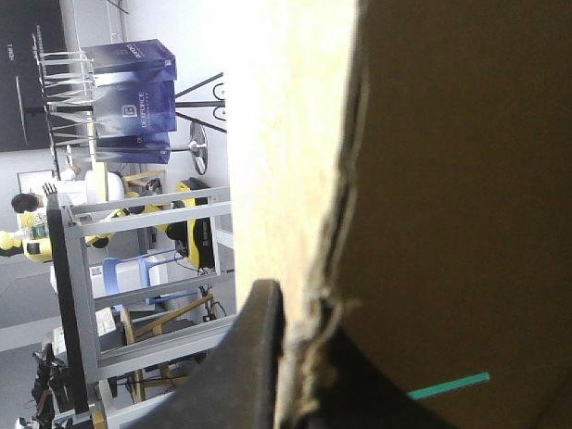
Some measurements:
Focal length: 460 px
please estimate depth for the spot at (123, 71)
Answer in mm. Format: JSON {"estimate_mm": 2475}
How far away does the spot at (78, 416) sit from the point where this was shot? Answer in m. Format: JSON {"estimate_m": 2.045}
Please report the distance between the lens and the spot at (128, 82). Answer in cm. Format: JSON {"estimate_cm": 251.2}
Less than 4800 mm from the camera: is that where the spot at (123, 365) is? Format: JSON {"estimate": true}
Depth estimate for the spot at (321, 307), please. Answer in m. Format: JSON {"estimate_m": 0.099}
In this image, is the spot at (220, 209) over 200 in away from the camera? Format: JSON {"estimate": false}
